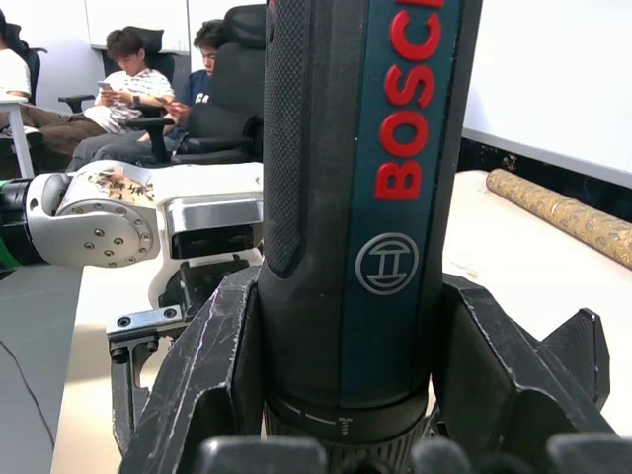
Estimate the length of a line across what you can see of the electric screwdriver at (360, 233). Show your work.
Physical size ~ 3.2 cm
Edge pixels: (263, 230), (443, 236)
Apparent size = sqrt((443 - 263)**2 + (236 - 230)**2) = 180 px
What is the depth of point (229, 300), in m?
0.072
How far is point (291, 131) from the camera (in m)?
0.063
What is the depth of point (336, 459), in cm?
7.6
